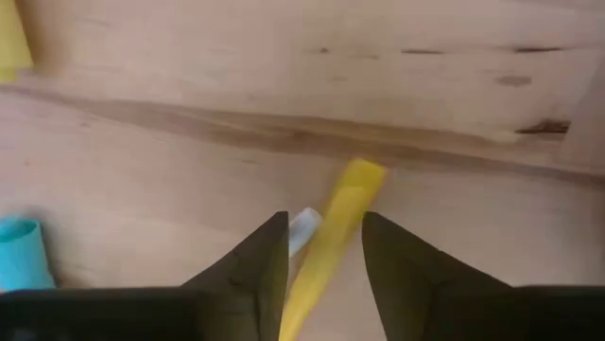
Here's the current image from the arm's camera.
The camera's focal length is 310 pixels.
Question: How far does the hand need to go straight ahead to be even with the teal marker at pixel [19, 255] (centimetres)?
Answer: 0.6 centimetres

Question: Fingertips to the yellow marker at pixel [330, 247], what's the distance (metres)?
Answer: 0.012 metres

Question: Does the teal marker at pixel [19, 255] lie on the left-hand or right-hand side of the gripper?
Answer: left

